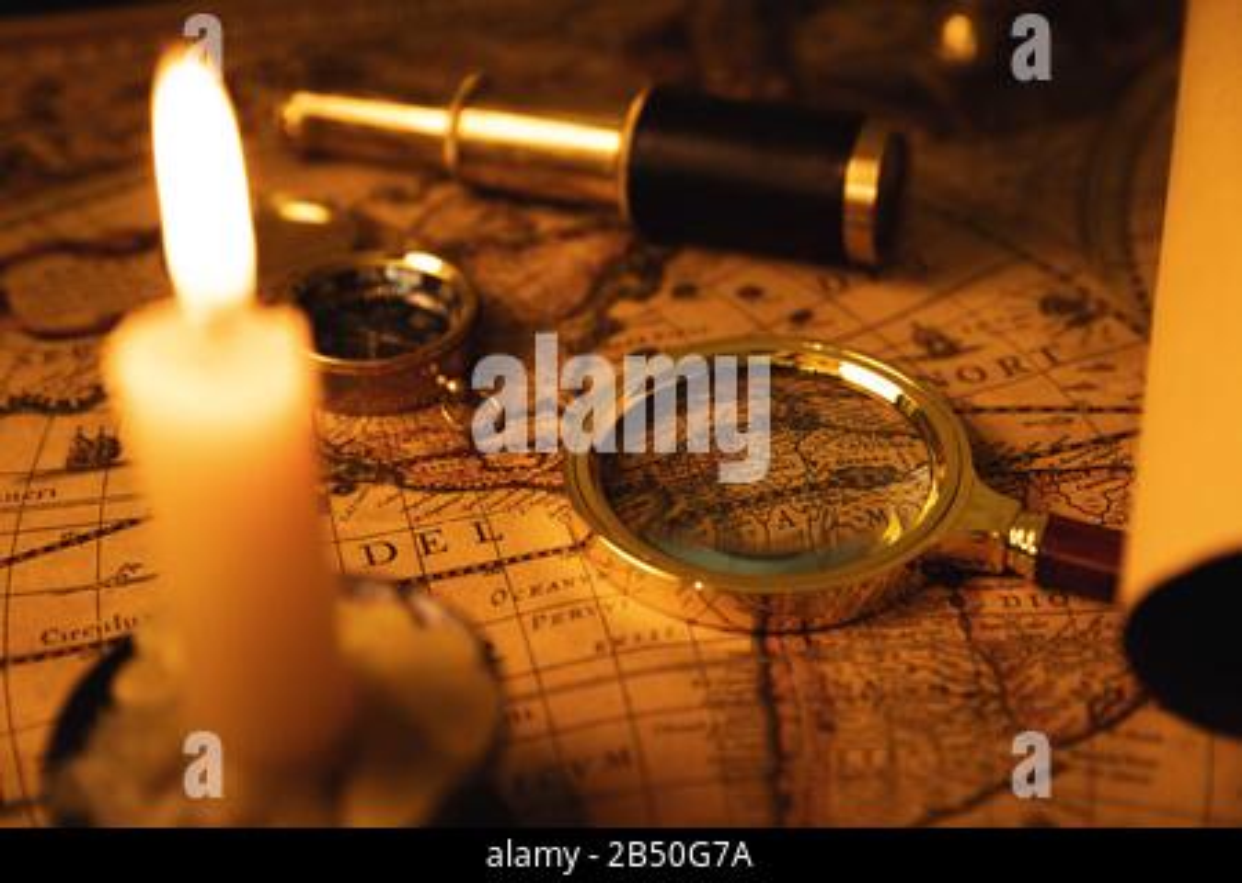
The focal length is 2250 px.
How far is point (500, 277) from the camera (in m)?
0.467
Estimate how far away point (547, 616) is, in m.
0.379
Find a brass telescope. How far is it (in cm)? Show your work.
Position in the image: (644, 164)
Edge pixels: (280, 114), (898, 197)
Size in pixels = √((898 − 280)² + (197 − 114)²) = 624 px
True size ≈ 12.7 cm
Depth = focal length × true size ÷ size in pixels = 2250 × 12.7 ÷ 624 = 45.8 cm
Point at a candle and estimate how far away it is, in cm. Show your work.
Position in the image: (227, 451)
Edge pixels: (178, 53), (271, 760)
Size in pixels = √((271 − 178)² + (760 − 53)²) = 713 px
True size ≈ 9.4 cm
Depth = focal length × true size ÷ size in pixels = 2250 × 9.4 ÷ 713 = 29.7 cm
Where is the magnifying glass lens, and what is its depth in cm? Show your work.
Position in the image: (799, 489)
Edge pixels: (611, 506), (934, 462)
Size in pixels = √((934 − 611)² + (506 − 462)²) = 326 px
True size ≈ 5.7 cm
Depth = focal length × true size ÷ size in pixels = 2250 × 5.7 ÷ 326 = 39.3 cm
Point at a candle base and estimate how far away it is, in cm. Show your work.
Position in the image: (357, 785)
Edge pixels: (48, 762), (495, 713)
Size in pixels = √((495 − 48)² + (762 − 713)²) = 450 px
True size ≈ 6.3 cm
Depth = focal length × true size ÷ size in pixels = 2250 × 6.3 ÷ 450 = 31.5 cm
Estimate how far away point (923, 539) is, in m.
0.371
